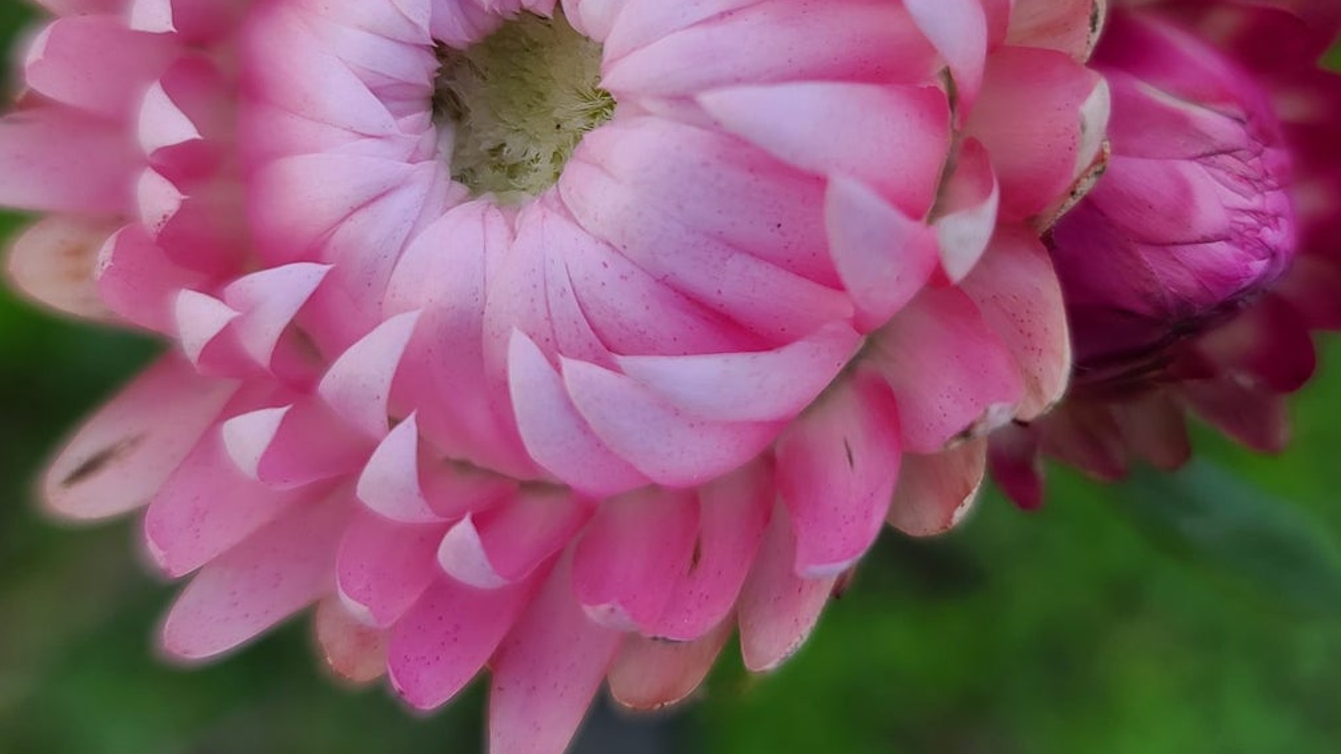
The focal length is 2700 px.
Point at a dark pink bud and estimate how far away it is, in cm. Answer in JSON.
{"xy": [1173, 203], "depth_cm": 11.2}
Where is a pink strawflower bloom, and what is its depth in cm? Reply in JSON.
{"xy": [547, 120], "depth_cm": 12.6}
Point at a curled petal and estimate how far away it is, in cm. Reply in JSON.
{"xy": [544, 685], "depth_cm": 12.0}
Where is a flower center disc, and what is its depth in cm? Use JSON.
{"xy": [519, 103], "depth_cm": 12.6}
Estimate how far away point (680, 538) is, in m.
0.117
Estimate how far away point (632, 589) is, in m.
0.116
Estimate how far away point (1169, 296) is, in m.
0.112
